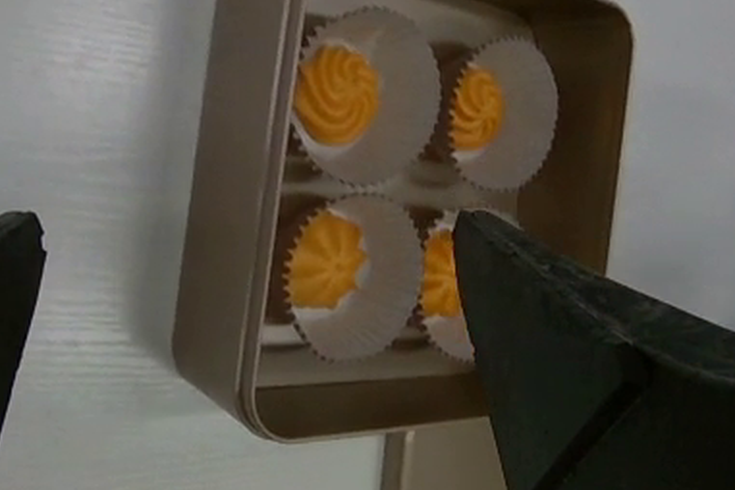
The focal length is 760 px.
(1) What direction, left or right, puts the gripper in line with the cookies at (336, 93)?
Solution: Confirmed: right.
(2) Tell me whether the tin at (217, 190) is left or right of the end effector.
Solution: I'm going with left.
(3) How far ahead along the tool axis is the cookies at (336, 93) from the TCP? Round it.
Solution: The cookies at (336, 93) is 13 cm ahead.
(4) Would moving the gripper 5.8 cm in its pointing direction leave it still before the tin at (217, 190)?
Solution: Yes
